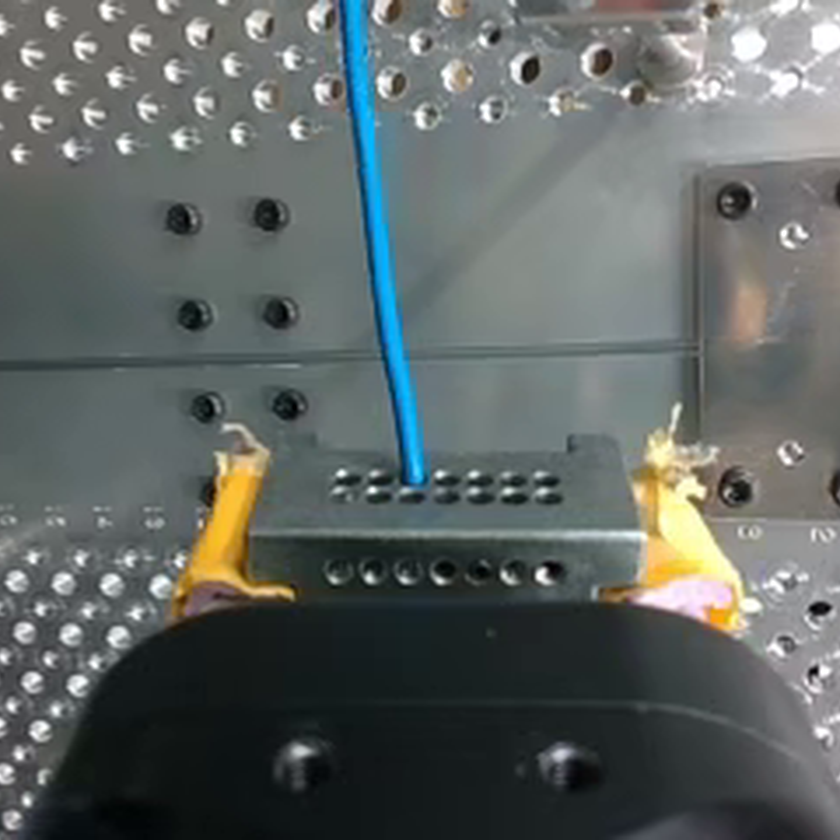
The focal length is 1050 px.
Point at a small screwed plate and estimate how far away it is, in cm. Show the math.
Position in the image: (796, 330)
Opposite edges: (785, 515), (795, 162)
Apparent size = sqrt((795 - 785)^2 + (515 - 162)^2) = 353 px
Actual size ≈ 9.8 cm
Distance from the camera = focal length * actual size / apparent size = 1050 * 9.8 / 353 = 29.2 cm
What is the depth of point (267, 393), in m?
0.34
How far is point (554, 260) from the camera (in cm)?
30.8
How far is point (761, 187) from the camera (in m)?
0.29
